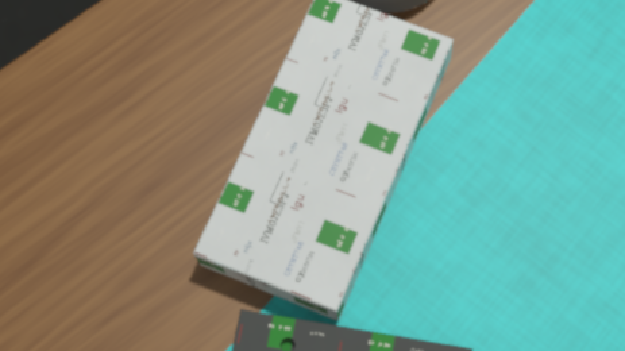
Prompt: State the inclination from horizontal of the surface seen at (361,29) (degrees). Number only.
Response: 0

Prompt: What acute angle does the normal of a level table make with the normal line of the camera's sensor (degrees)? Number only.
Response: 19

